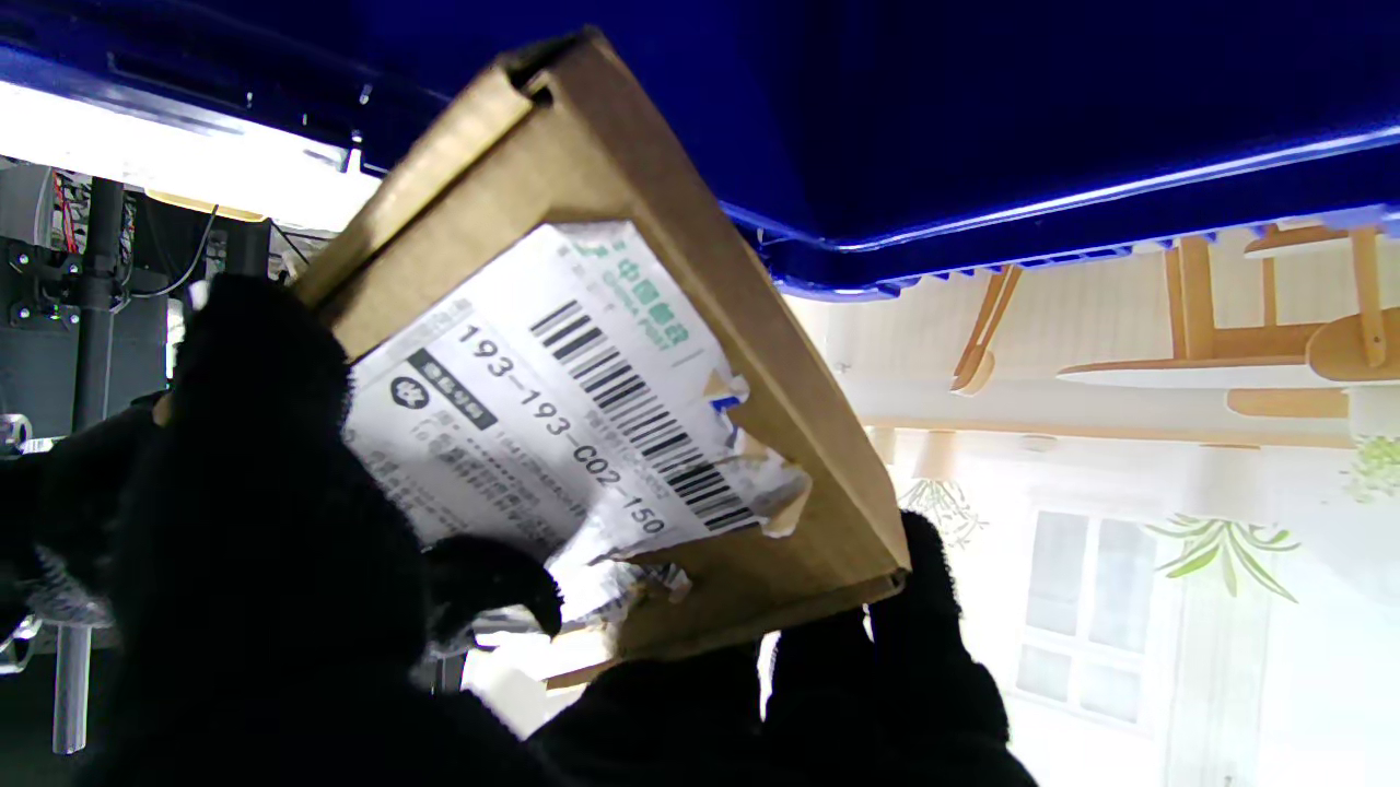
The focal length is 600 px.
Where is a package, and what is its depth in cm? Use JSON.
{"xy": [547, 184], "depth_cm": 7.4}
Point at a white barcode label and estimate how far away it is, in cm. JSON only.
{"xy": [541, 433], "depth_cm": 9.9}
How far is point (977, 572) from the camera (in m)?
0.515
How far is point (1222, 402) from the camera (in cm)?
44.4
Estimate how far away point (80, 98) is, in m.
0.129
